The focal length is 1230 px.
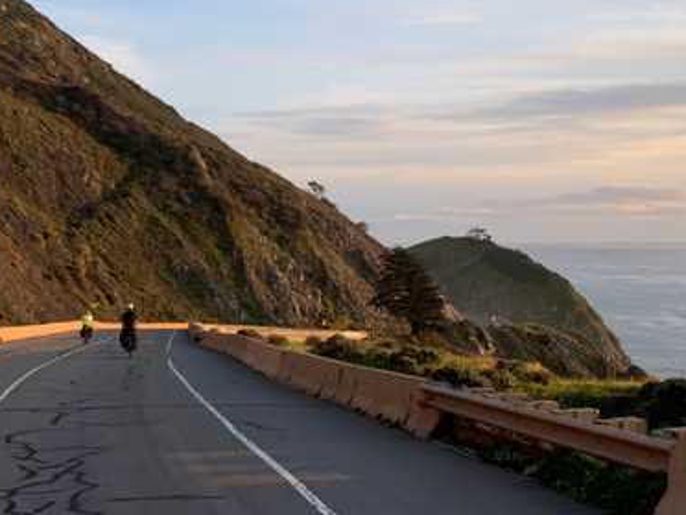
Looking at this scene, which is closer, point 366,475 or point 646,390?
point 366,475

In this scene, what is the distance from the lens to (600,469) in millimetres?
12233

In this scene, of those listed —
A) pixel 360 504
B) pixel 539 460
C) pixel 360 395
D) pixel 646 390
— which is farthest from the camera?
pixel 360 395

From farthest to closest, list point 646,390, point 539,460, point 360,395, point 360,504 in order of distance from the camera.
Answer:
point 360,395 > point 646,390 > point 539,460 > point 360,504

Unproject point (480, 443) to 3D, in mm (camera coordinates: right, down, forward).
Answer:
(1730, 2338, 15493)

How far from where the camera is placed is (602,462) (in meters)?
12.3

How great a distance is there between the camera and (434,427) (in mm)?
16822

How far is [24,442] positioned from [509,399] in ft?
20.5

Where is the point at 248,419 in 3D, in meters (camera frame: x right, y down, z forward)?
(-1.47, 2.52, 19.22)

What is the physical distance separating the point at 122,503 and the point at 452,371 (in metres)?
11.5

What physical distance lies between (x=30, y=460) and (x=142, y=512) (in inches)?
153

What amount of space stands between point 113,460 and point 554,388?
415 inches

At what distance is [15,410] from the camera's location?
2045cm

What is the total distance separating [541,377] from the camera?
25.7m

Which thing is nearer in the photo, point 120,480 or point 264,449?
point 120,480

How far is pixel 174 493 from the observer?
11.8 m

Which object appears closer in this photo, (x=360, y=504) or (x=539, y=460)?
(x=360, y=504)

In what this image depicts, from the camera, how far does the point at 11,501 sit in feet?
37.4

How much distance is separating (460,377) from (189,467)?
868cm

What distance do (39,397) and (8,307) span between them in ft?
190

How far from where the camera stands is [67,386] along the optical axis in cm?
2594

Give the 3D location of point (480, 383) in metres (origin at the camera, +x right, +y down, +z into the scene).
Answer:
(2.40, 2.19, 21.47)

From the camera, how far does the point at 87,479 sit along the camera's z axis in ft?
41.8
